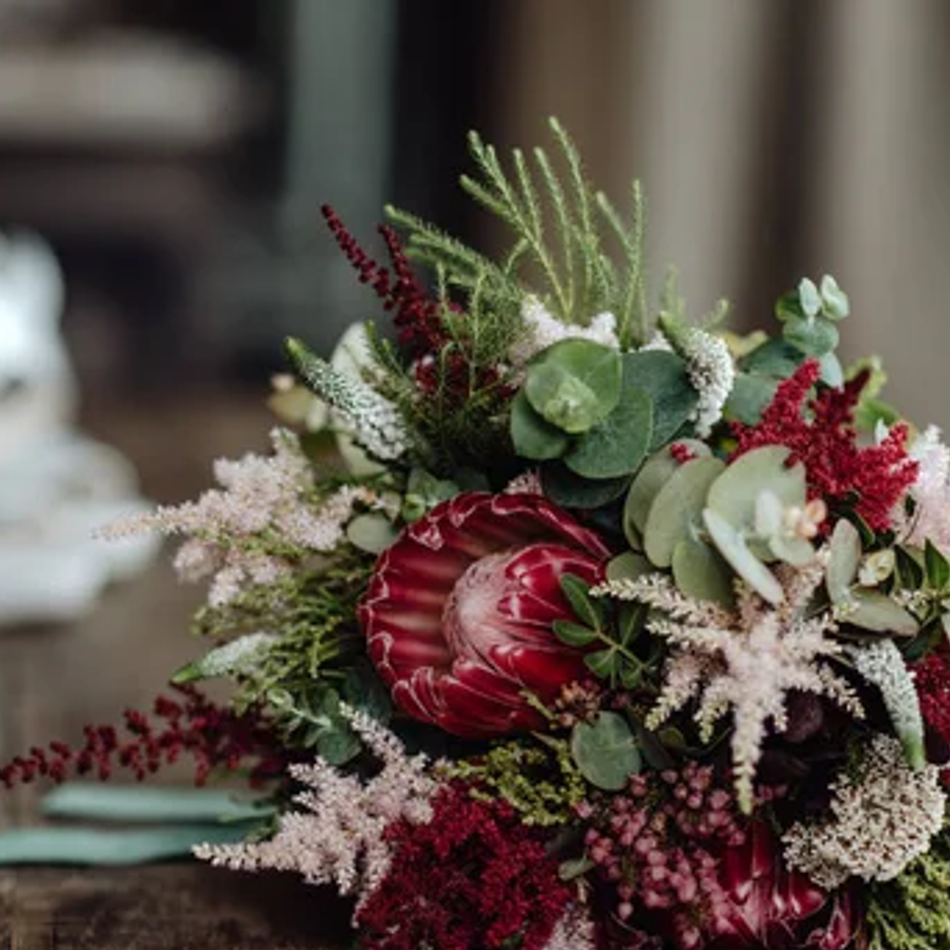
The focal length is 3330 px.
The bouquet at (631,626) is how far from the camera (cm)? 92.5
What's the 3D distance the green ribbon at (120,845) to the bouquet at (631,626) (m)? 0.248
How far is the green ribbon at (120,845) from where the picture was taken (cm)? 109.8
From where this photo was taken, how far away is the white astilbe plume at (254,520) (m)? 0.975
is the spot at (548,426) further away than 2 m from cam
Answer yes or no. No.
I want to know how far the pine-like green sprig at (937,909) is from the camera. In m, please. 0.964
